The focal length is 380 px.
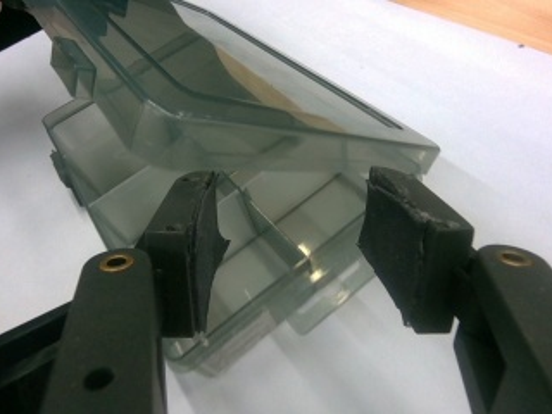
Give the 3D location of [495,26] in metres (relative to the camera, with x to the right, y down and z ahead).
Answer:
(0.176, -0.144, 0.303)

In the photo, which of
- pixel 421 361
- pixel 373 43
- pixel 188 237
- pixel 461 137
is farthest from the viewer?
pixel 373 43

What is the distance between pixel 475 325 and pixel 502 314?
0.039 ft

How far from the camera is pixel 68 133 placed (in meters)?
0.24

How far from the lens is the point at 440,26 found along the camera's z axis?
283mm

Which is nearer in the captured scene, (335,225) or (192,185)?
(192,185)

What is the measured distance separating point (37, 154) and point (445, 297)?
1.026 ft

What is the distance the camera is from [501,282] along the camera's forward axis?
0.221 ft

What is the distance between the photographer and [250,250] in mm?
200

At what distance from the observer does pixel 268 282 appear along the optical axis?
0.19m

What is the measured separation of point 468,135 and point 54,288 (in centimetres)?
25.6

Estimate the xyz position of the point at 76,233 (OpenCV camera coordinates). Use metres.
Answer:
(-0.126, 0.017, 0.232)

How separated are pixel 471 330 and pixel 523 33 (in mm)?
308

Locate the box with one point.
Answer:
(245,173)

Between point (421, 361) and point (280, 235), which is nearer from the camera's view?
point (421, 361)

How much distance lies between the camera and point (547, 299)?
0.209 feet

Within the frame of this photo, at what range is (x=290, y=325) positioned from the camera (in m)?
0.18

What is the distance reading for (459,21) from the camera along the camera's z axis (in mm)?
316
